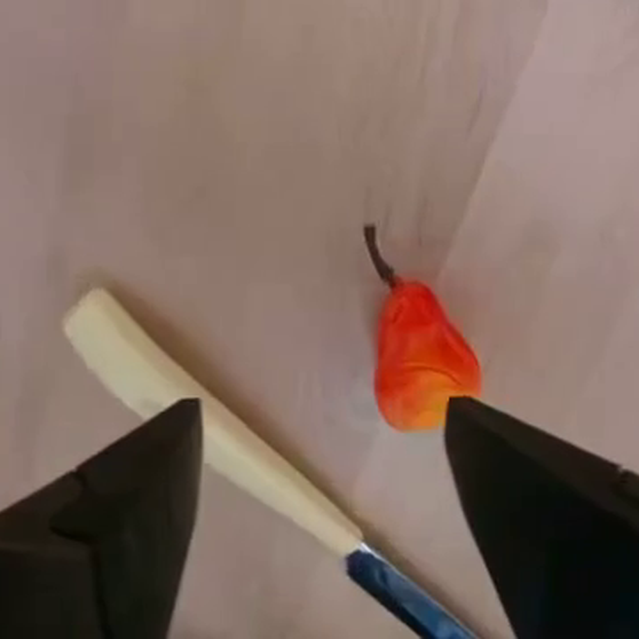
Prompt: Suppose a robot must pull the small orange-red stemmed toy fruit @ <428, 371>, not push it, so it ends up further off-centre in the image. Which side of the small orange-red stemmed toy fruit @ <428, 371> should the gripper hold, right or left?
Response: right

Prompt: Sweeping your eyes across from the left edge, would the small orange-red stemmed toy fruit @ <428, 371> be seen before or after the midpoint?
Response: after

